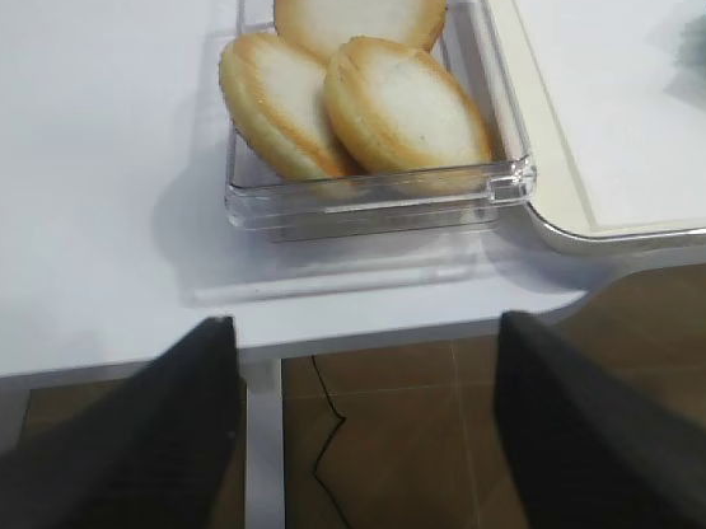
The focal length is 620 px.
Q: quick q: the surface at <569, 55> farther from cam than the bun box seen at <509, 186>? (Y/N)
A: Y
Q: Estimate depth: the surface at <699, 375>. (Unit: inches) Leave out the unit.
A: 41.9
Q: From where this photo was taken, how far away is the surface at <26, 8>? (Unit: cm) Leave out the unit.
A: 43.7
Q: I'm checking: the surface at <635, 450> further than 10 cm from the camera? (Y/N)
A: N
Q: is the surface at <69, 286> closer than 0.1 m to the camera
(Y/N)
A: N
